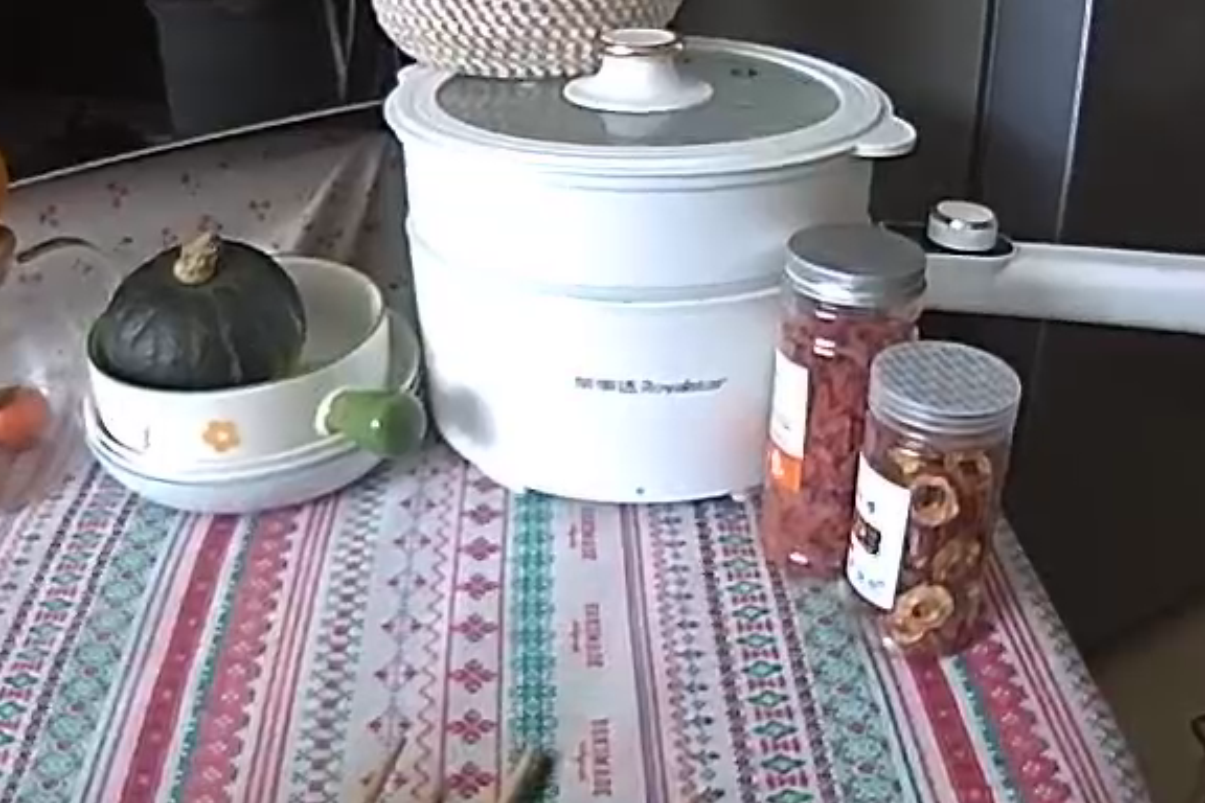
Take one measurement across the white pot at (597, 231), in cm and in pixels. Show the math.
Physical size ~ 21.4 cm
Edge pixels: (636, 32), (706, 495)
Size in pixels = sqrt((706 - 636)**2 + (495 - 32)**2) = 468 px
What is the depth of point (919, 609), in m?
0.506
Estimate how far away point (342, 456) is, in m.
0.582
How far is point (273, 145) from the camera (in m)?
0.766
